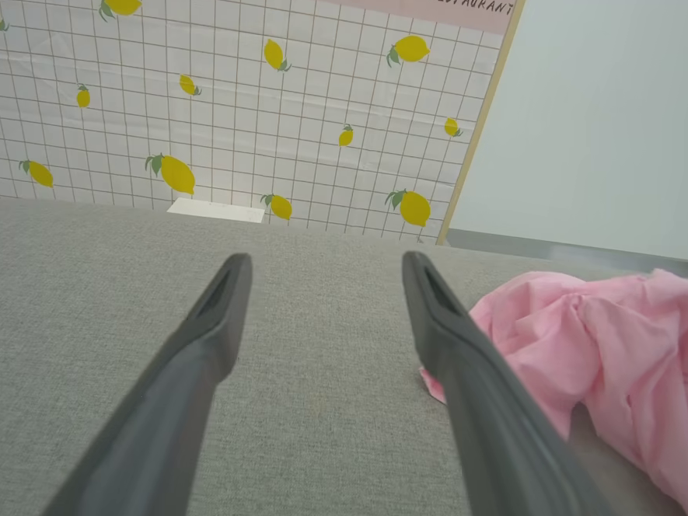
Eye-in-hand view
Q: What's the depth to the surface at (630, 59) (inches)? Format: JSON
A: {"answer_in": 36.3}
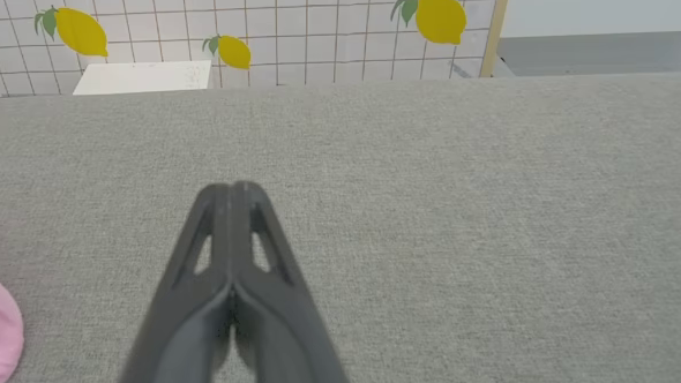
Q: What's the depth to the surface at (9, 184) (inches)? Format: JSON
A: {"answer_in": 12.6}
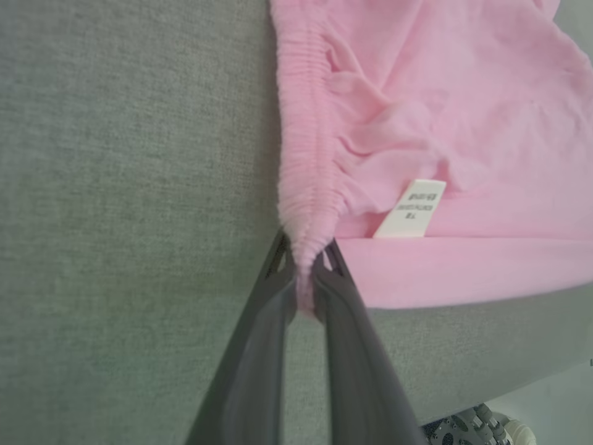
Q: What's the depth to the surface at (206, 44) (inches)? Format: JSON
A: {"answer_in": 4.3}
